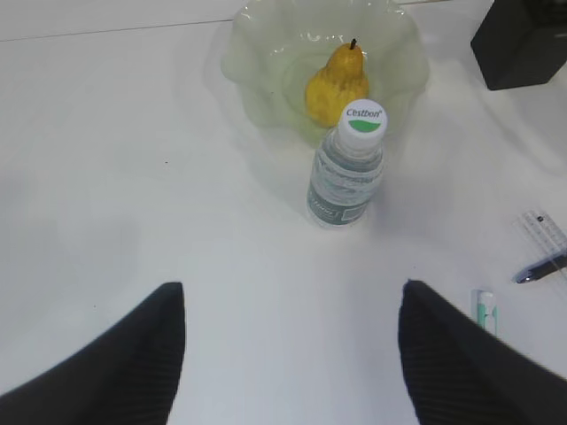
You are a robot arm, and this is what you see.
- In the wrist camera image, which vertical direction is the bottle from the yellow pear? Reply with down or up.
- Down.
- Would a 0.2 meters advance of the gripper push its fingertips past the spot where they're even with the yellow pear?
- No.
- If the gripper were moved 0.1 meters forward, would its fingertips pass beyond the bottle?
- No.
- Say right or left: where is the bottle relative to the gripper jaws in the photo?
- Right.
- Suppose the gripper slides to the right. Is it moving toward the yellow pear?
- Yes.
